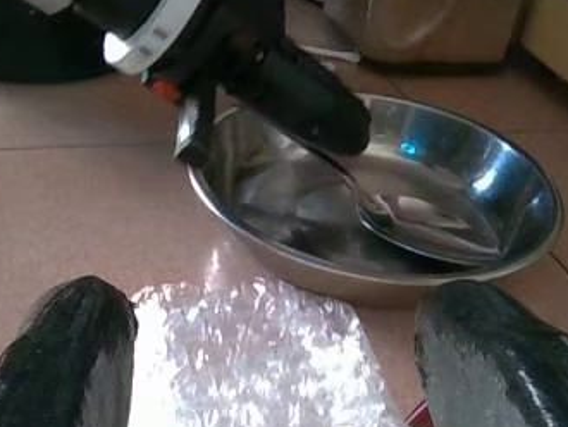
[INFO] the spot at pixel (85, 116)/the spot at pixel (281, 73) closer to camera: spot at pixel (281, 73)
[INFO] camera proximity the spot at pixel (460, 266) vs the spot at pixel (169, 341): spot at pixel (169, 341)
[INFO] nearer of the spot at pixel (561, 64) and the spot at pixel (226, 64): spot at pixel (226, 64)
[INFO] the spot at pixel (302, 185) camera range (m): 0.36
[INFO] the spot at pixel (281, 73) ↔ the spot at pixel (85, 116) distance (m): 0.18
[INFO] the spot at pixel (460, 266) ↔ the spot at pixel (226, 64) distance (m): 0.13
